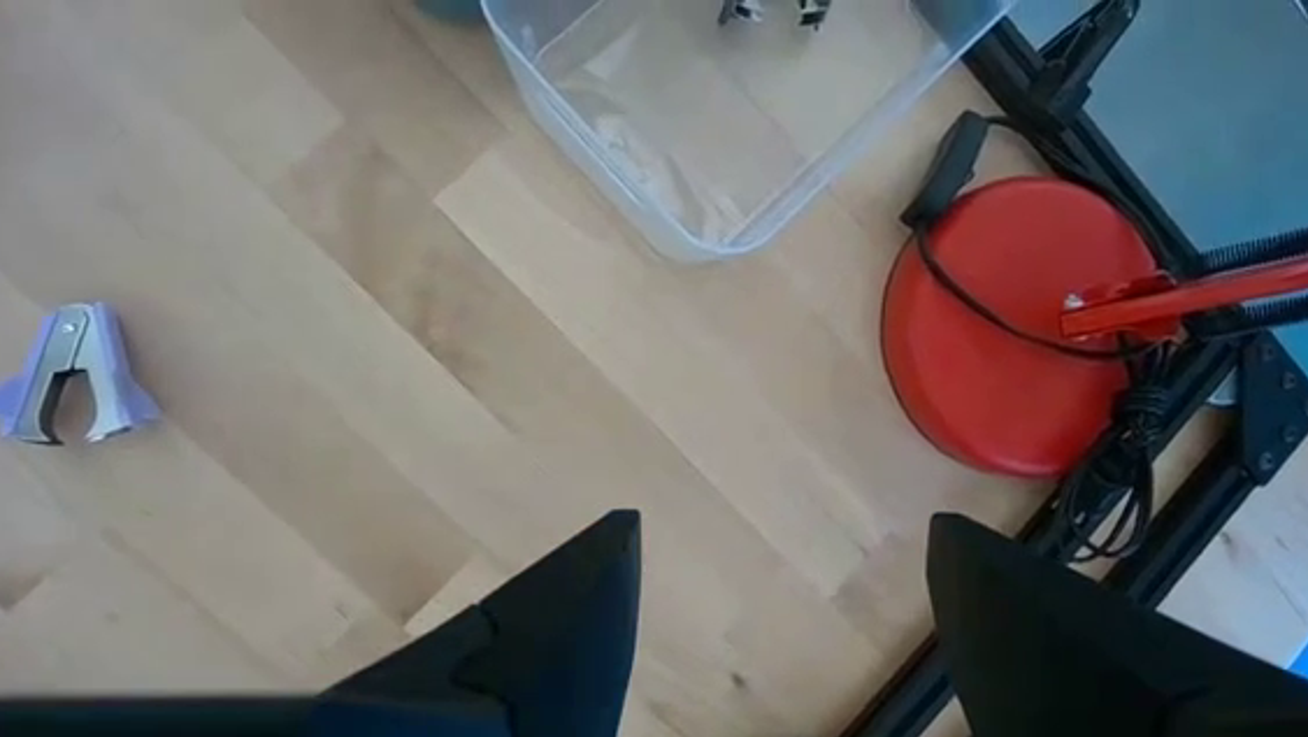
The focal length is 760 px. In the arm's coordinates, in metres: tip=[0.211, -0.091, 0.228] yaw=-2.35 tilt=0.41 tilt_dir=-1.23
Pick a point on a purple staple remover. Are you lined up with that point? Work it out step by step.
Purple staple remover: pixel (77, 347)
Where the gripper would land: (645, 459)
Gap right in the picture ≈ -0.221 m
Gap up in the picture ≈ 0.045 m
Picture right, in the arm's axes = (cos(yaw), sin(yaw)) = (cos(-2.35), sin(-2.35)) = (-0.703, -0.711)
Picture up, in the arm's axes = (-sin(yaw), cos(yaw)) = (0.711, -0.703)
Move = gap right × picture right + gap up × picture up = -0.221 × (-0.703, -0.711) + 0.045 × (0.711, -0.703) = (0.187, 0.125) m
New position = tip + move = (0.211, -0.091) + (0.187, 0.125) = (0.398, 0.034) m
Distance to move = √(0.187² + 0.125²) = 0.225 m
Lined up (within 0.02 m)? 0.225 ≥ 0.02, so no
